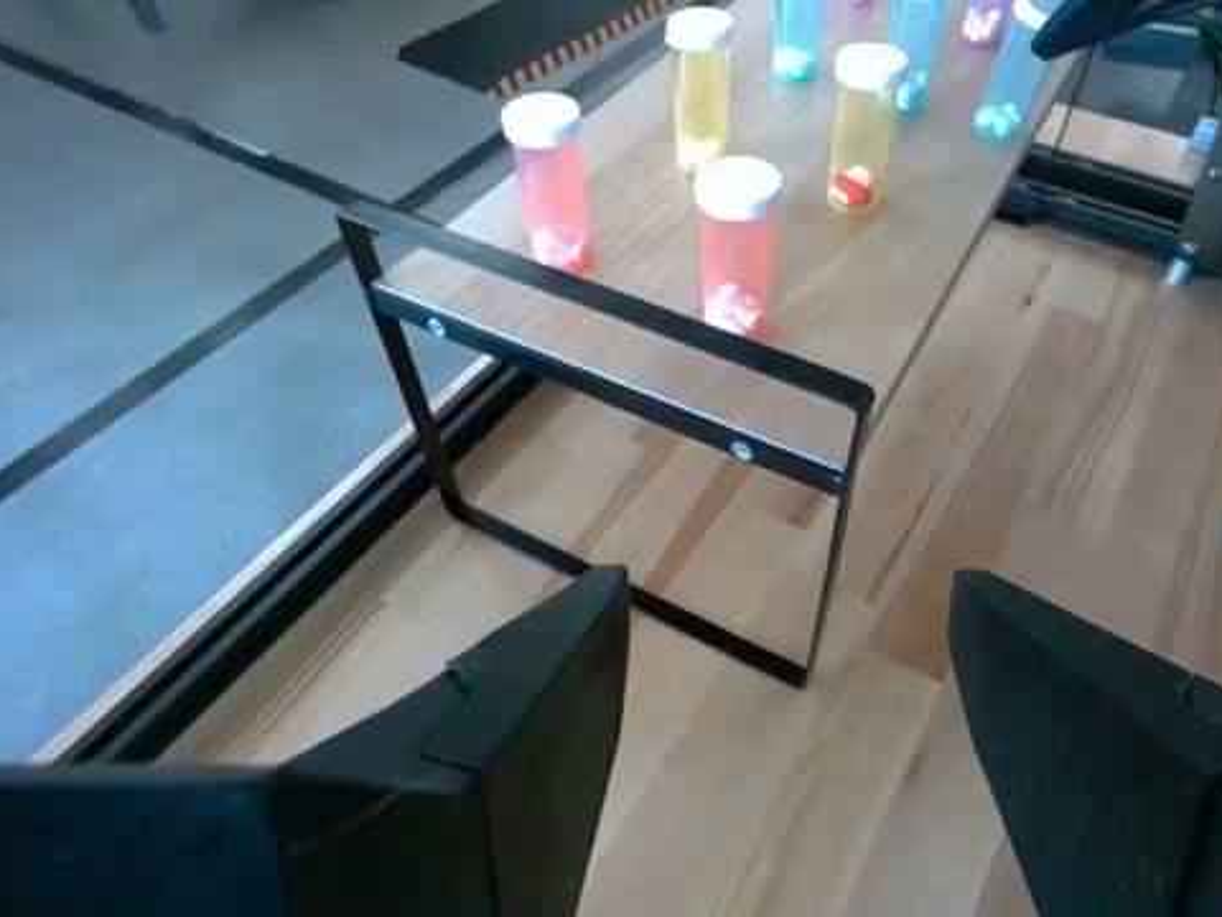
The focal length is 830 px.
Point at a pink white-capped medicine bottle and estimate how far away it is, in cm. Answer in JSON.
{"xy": [540, 123], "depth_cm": 27.8}
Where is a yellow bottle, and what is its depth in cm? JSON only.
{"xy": [706, 98], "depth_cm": 34.9}
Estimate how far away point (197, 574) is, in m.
1.341
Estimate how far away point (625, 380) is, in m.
0.283
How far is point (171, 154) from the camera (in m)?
2.123
